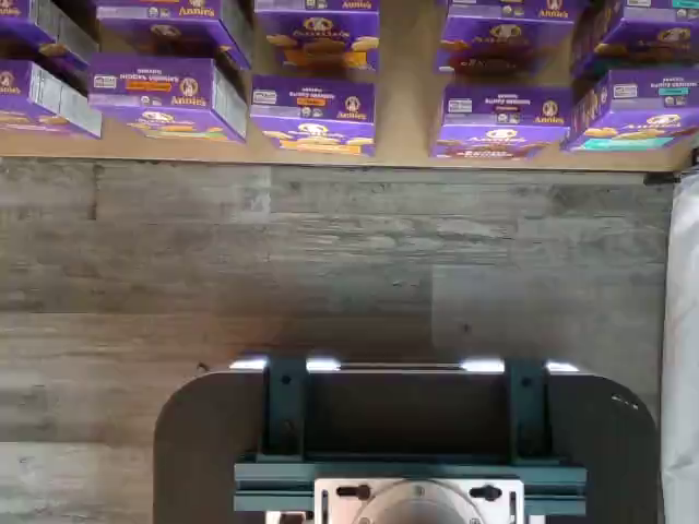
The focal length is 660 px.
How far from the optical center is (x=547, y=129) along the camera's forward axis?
0.732 metres

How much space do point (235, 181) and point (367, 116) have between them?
13.66 inches

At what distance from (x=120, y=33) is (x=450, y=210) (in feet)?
1.675

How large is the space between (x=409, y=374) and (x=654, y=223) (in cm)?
53.5

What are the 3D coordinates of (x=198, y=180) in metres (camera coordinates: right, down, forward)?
(-0.247, -0.143, 1.016)

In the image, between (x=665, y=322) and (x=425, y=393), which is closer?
(x=425, y=393)

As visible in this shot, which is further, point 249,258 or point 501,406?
point 249,258

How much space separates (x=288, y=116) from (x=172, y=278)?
400mm

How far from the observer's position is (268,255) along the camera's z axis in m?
1.014

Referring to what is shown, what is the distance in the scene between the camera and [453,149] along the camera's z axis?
33.48 inches

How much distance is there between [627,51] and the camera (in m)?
0.813

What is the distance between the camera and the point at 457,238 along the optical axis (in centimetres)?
100.3

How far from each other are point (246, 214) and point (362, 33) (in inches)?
13.66

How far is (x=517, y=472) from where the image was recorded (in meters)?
0.602

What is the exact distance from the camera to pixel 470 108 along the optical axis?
72.6 cm

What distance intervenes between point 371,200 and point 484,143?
242mm

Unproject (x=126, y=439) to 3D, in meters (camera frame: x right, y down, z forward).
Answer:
(-0.359, 0.255, 1.022)

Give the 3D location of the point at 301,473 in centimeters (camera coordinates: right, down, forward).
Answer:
(-5.2, 18.4, 61.0)

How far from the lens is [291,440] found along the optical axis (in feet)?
2.089

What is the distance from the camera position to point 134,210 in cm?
102.1

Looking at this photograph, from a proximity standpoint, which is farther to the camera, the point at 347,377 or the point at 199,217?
the point at 199,217
